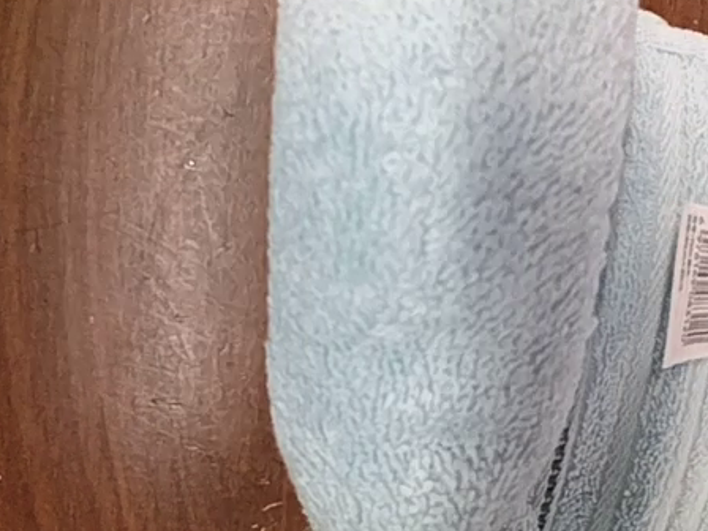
How far is pixel (x=111, y=422) from pixel (x=261, y=289)?
[A] 5 centimeters [B] 3 centimeters
Answer: A
Find the depth of pixel (x=111, y=422).
[A] 6 centimeters [B] 12 centimeters
Answer: B
How far from the camera would you say pixel (x=81, y=305) is?
[A] 6 centimeters [B] 2 centimeters [C] 11 centimeters [D] 4 centimeters
Answer: C
depth of pixel (x=381, y=198)
Round it.
Answer: 6 centimeters
